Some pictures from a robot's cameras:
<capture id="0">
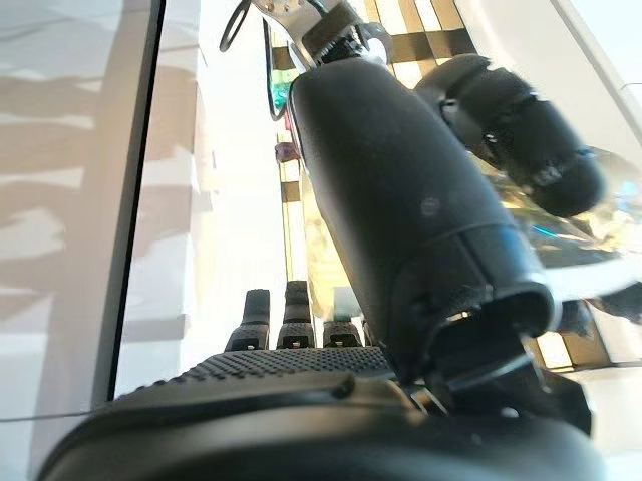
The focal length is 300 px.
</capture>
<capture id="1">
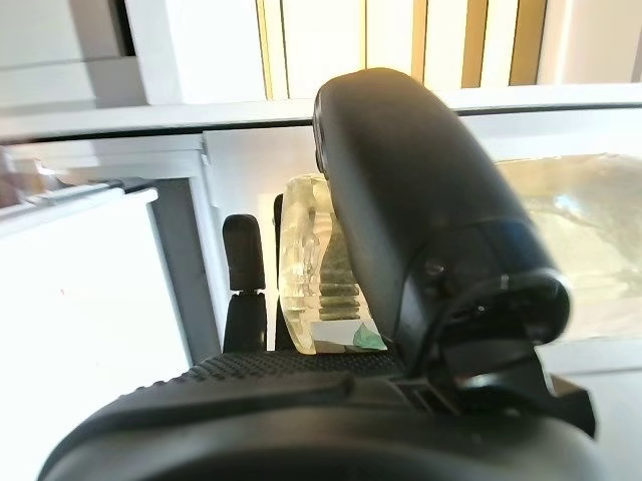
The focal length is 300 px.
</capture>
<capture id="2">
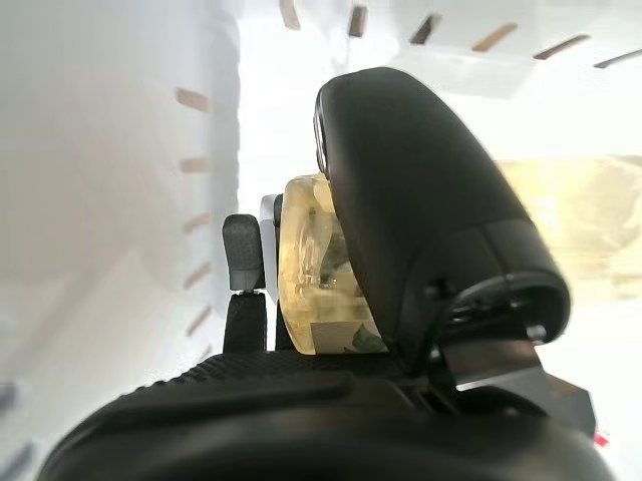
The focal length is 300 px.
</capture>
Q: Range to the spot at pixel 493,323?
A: 5.3 cm
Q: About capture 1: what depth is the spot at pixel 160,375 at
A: 57.9 cm
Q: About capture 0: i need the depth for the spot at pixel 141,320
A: 21.5 cm
